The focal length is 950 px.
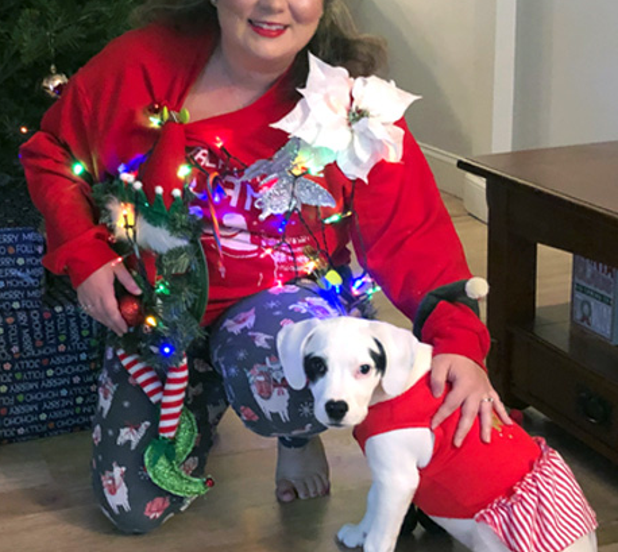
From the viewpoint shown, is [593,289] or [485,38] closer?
[593,289]

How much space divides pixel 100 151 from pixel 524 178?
2.19 ft

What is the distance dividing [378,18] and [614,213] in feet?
7.66

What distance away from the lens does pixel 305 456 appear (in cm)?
146

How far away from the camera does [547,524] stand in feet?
3.59

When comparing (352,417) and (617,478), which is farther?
(617,478)

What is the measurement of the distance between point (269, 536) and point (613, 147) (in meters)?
0.92

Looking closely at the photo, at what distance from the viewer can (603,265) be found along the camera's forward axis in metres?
1.53

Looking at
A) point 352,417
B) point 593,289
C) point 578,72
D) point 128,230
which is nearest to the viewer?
point 352,417

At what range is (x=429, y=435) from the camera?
113 centimetres

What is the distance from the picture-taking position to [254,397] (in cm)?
130

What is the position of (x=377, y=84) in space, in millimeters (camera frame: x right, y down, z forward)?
(87, -244, 1204)

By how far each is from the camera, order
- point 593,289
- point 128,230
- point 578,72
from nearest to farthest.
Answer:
point 128,230
point 593,289
point 578,72

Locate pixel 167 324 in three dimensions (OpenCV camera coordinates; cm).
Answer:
(-19, 6, 126)

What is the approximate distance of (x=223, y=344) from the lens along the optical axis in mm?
1344

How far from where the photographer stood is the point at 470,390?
1.15 meters

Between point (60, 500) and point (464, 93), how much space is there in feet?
6.52

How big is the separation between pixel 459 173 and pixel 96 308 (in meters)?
2.00

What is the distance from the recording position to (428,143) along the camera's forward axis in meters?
3.29

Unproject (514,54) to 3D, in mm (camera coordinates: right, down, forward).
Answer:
(597, -642, 2746)

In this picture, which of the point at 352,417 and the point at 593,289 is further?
the point at 593,289

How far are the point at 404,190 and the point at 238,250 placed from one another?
0.25 metres

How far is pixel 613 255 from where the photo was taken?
1369 millimetres
